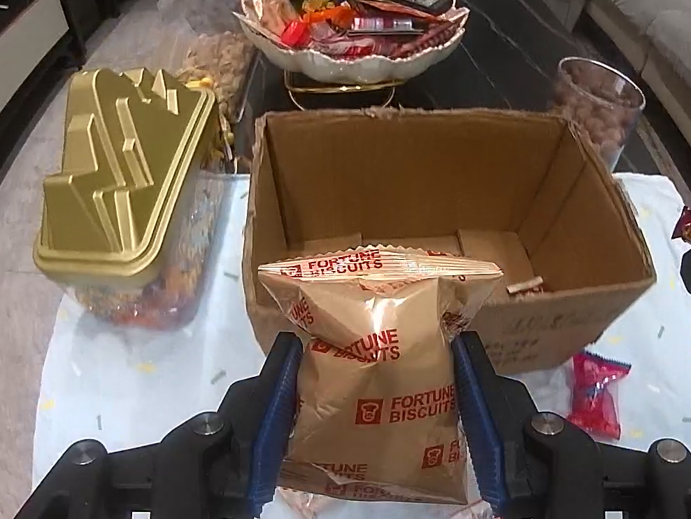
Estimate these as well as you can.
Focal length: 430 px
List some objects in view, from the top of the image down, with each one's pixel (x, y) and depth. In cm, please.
1. clear plastic jar: [604, 104], 33.9 cm
2. plastic container gold lid: [133, 139], 27.6 cm
3. brown cardboard box: [519, 191], 36.2 cm

